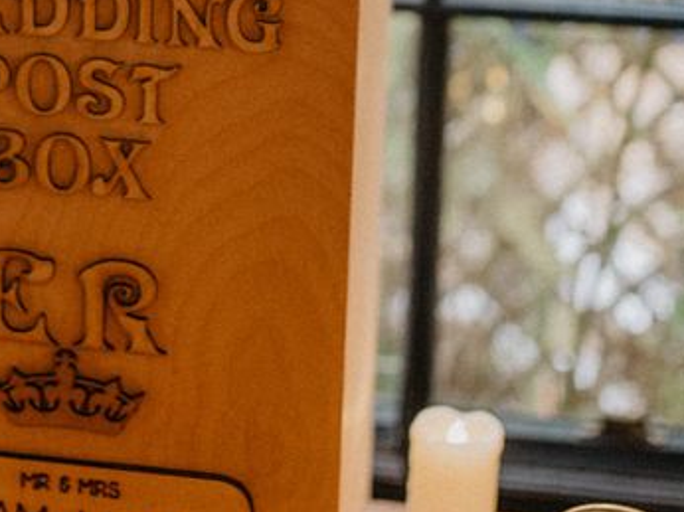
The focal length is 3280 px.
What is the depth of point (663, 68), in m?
1.687
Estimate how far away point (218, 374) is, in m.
1.362
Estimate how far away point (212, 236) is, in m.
1.346
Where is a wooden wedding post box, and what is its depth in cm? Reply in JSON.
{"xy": [95, 202], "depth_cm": 135.4}
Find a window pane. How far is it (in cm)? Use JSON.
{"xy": [617, 226], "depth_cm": 171.3}
